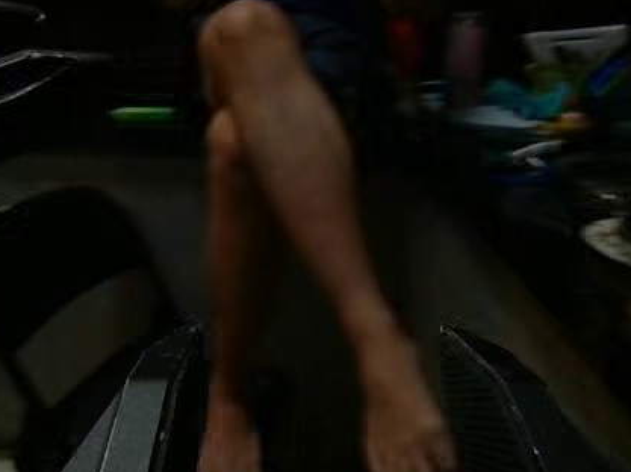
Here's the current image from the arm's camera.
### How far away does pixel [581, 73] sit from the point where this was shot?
1.272 meters

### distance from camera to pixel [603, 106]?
0.997 meters

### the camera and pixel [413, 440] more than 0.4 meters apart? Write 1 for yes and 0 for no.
1

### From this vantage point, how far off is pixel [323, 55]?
1.013 meters

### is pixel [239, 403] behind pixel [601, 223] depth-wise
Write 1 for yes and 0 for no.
1

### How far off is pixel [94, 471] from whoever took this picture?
0.072 meters

